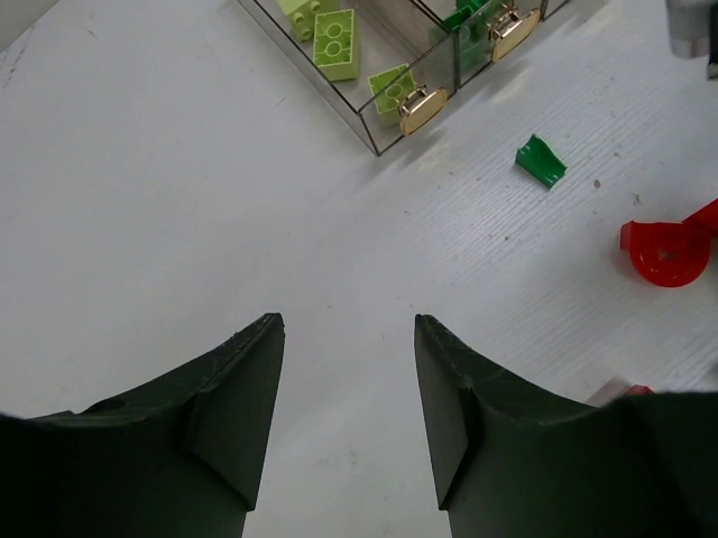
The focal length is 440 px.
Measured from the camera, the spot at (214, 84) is 39 centimetres away.
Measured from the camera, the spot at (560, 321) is 29 centimetres away.
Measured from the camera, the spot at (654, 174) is 29 centimetres away.
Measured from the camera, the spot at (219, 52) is 39 centimetres away.
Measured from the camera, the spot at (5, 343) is 39 centimetres away.
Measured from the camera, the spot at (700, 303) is 27 centimetres away.
